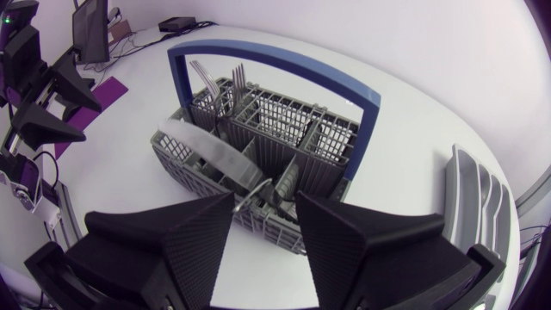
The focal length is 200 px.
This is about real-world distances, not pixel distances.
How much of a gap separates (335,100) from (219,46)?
0.357 metres

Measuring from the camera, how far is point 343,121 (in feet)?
0.741

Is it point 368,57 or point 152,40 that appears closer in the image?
point 368,57

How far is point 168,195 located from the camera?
0.290 m

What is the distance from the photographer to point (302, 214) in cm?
11.0

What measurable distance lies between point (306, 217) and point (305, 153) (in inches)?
3.91

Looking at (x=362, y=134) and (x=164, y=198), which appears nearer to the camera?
(x=362, y=134)

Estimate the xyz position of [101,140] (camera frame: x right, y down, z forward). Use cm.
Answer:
(-42.7, -1.1, 36.8)

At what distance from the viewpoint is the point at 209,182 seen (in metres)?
0.179

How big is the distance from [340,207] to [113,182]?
40.9cm

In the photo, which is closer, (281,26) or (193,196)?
(193,196)

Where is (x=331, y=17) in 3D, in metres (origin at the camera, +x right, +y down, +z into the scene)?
(0.218, -0.434, 0.538)

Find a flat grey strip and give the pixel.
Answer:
(209,145)

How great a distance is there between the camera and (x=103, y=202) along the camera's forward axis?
26.9cm

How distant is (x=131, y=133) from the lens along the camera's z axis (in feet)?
1.247

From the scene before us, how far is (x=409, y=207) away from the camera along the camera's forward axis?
26.5cm

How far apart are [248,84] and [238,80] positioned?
9.3cm

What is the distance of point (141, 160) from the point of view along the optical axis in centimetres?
33.3
